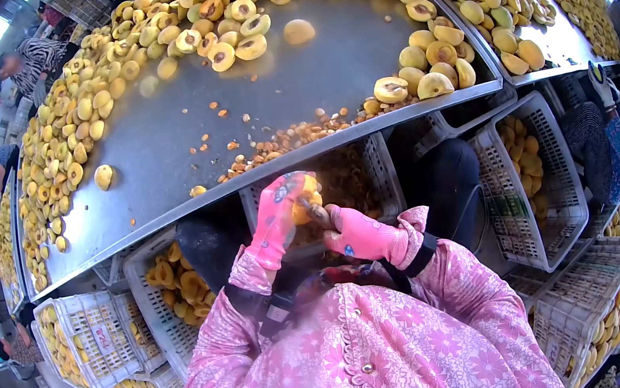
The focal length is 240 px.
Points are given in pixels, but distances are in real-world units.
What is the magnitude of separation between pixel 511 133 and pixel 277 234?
3.019ft

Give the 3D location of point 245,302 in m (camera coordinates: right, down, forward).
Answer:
(-0.087, 0.144, 0.293)

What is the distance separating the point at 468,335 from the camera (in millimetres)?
191

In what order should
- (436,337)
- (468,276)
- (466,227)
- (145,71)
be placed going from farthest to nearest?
1. (145,71)
2. (466,227)
3. (468,276)
4. (436,337)

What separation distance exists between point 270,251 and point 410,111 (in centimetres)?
31.3

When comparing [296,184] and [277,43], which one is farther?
[277,43]

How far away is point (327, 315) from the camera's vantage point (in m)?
0.272

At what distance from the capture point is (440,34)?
372mm

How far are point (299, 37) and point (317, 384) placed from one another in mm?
587

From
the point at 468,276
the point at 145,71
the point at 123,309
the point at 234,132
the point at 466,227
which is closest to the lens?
the point at 468,276

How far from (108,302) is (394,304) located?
956 mm

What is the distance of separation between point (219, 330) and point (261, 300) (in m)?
0.075

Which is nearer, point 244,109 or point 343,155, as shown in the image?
point 244,109

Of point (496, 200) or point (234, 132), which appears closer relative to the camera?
point (234, 132)

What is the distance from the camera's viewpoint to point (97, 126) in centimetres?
54.6

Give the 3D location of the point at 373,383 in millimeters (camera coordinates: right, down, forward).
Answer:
(58, 171, 164)

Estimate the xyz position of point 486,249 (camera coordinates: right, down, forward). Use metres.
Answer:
(0.727, 0.221, 0.780)

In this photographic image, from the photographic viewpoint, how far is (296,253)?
52.5cm

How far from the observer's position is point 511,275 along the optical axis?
0.719 meters

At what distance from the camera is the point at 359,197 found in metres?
0.735

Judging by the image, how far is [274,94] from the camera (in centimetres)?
45.9

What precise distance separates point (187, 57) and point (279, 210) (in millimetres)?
536

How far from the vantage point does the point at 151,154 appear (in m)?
0.496
